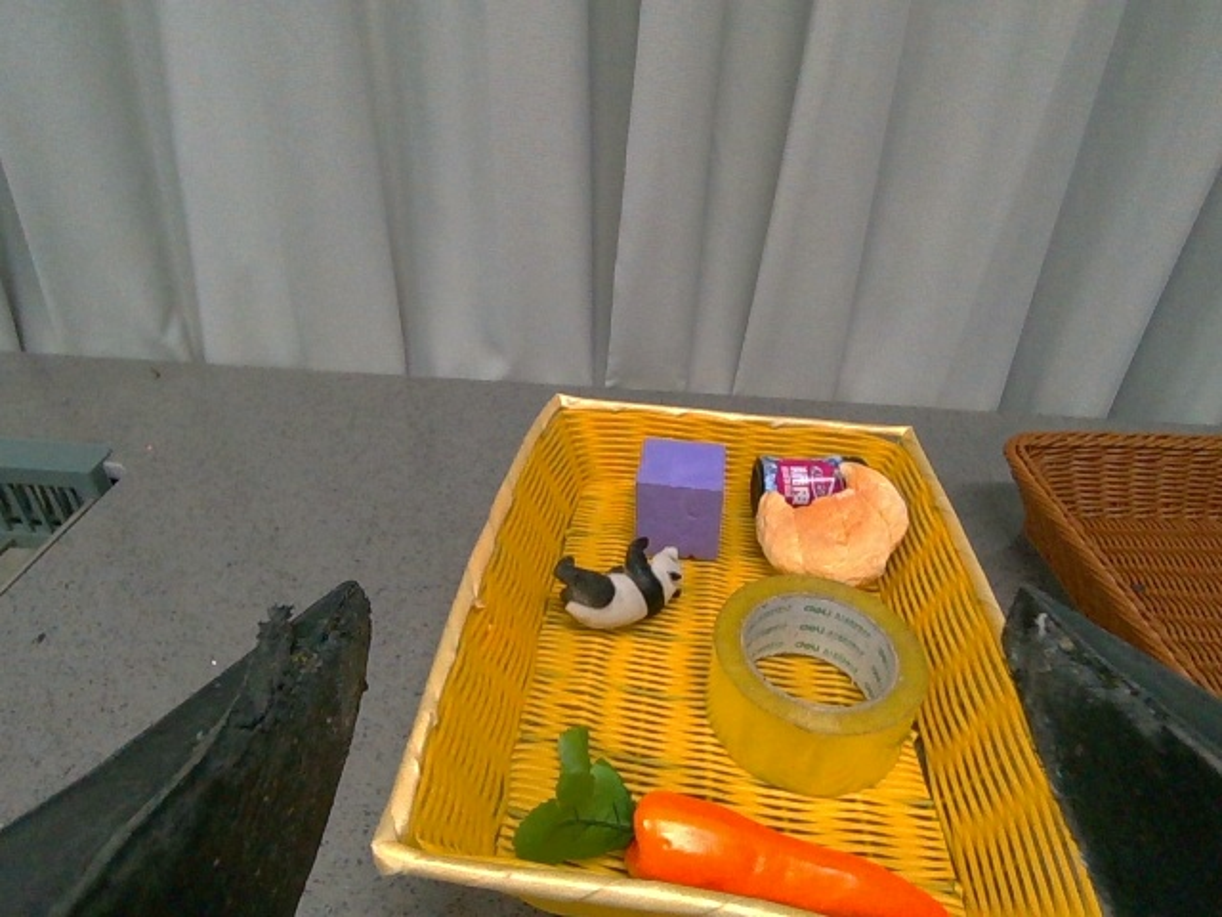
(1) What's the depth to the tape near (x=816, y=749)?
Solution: 35.4 cm
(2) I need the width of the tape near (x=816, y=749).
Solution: 9.8 cm
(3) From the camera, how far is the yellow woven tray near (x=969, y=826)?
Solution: 35.2 cm
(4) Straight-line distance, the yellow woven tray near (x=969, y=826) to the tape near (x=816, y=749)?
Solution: 8.0 cm
